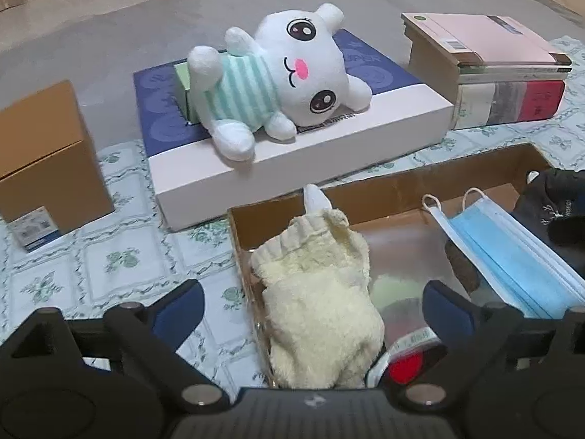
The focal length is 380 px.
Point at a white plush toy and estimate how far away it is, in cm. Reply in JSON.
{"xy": [279, 79], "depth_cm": 34.5}
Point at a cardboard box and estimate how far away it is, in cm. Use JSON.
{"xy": [43, 183], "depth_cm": 30.8}
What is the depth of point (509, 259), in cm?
30.7
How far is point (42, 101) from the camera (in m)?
0.368
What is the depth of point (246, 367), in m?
0.278
